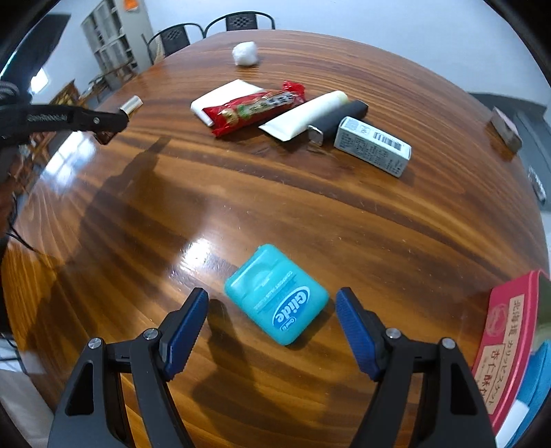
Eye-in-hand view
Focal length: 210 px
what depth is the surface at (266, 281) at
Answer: around 11.2 cm
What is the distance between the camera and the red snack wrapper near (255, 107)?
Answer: around 17.2 cm
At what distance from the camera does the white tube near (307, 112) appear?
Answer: around 17.1 cm
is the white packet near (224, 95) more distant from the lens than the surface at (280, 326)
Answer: yes
